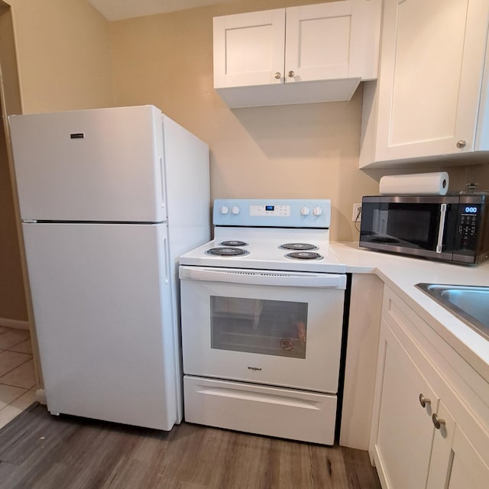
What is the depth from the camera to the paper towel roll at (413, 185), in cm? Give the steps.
Edge pixels: (378, 183), (448, 183)
True size across the line of sight ≈ 35.4 cm
Apparent size = 448 − 378 = 70 px
Focal length ≈ 280 px
Depth = focal length × true size / apparent size = 280 × 35.4 / 70 = 141.6 cm
